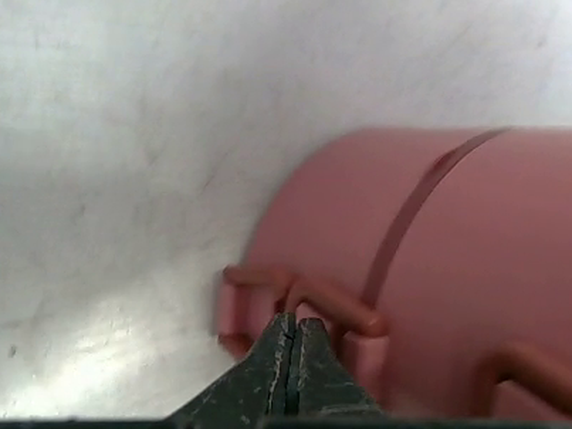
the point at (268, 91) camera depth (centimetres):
20.5
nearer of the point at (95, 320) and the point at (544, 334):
point at (544, 334)
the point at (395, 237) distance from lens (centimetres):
14.8
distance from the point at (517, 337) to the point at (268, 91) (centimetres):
12.9
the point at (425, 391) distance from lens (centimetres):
12.3
